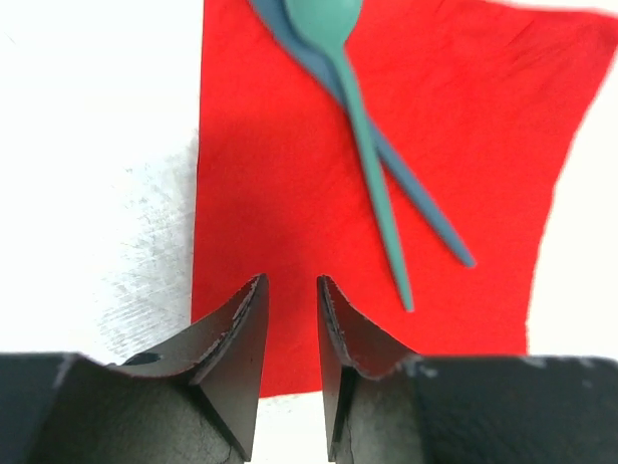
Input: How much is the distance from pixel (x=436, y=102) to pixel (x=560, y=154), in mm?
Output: 96mm
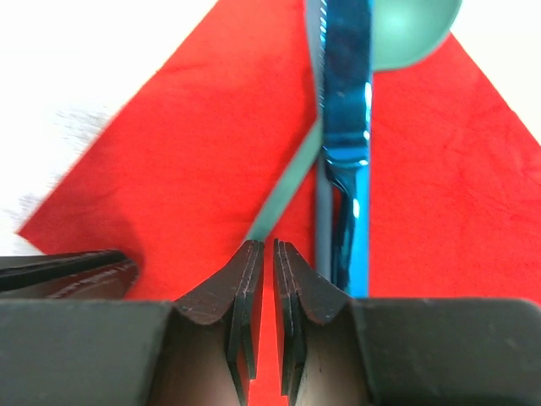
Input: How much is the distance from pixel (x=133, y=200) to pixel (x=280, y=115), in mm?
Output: 79mm
